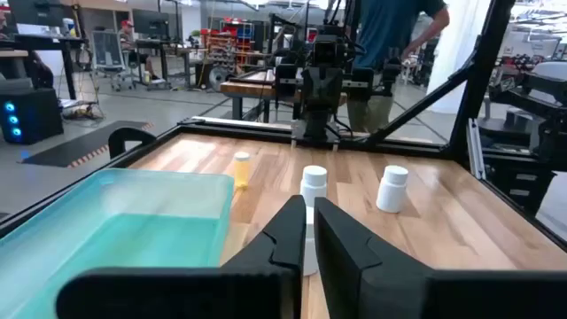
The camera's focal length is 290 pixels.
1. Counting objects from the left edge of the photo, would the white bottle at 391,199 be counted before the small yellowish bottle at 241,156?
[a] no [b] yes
[a] no
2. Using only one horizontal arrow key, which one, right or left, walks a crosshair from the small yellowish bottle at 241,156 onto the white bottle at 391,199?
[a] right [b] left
[a] right
